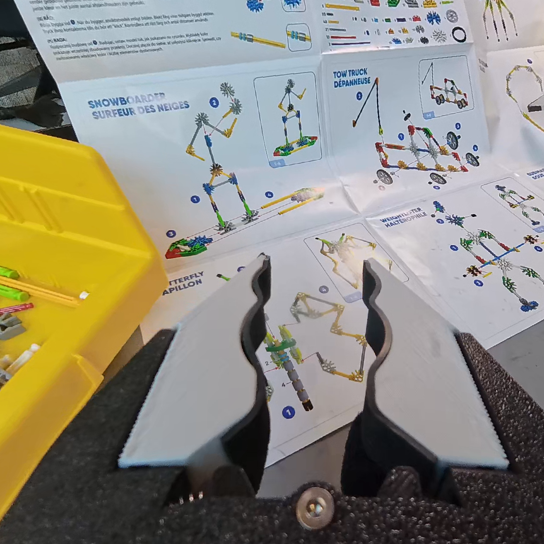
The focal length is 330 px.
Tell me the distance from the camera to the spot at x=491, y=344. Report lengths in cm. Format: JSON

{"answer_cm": 19.5}

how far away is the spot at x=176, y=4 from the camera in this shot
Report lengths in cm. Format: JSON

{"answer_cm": 25.1}

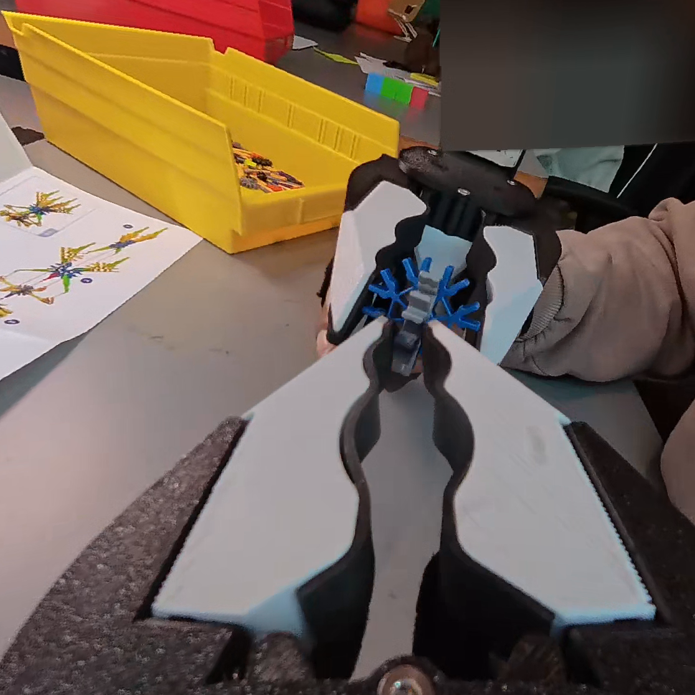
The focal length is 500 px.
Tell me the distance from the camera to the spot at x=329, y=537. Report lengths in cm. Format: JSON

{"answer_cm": 7.3}

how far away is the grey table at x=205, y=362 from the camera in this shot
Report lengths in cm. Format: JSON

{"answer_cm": 32.1}

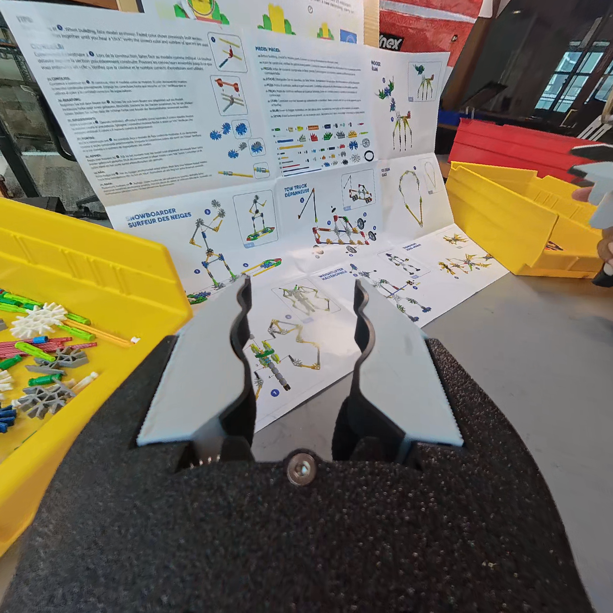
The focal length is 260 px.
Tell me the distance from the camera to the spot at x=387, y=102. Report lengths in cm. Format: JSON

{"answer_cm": 39.4}

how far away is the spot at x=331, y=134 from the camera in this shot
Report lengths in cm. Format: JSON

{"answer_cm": 34.9}

